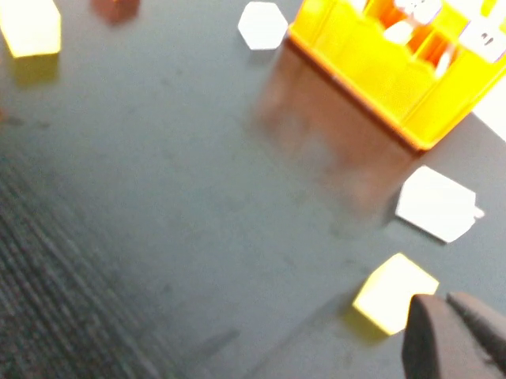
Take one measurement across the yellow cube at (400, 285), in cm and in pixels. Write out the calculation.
Real span ≈ 5.3 cm
Edge pixels: (370, 320), (418, 266)
Span in the image = √((418 − 370)² + (320 − 266)²) = 72 px
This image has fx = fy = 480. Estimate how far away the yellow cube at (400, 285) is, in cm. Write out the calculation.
Distance = focal length × real span / span in the image = 480 × 5.3 / 72 = 35.3 cm
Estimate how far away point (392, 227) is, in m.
0.415
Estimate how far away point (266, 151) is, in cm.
41.7
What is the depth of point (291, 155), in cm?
42.5
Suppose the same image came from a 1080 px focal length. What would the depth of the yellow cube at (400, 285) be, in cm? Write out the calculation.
Distance = focal length × real span / span in the image = 1080 × 5.3 / 72 = 79.5 cm
